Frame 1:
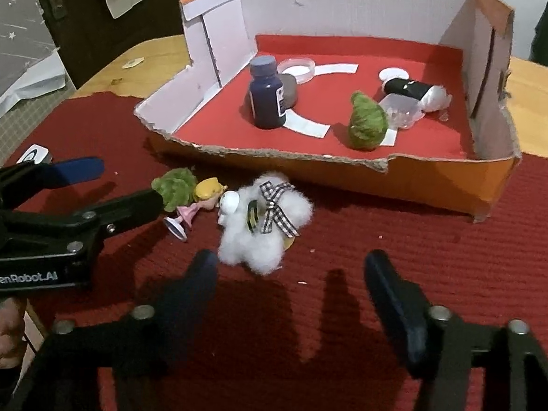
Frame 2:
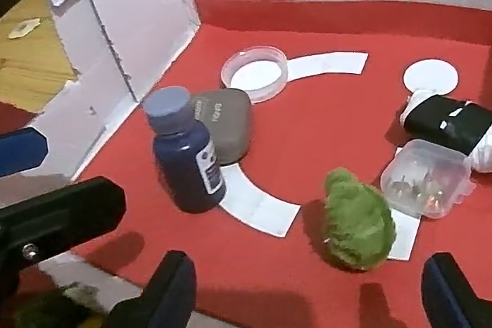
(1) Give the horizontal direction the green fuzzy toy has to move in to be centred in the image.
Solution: Left
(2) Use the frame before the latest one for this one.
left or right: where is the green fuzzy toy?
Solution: Right
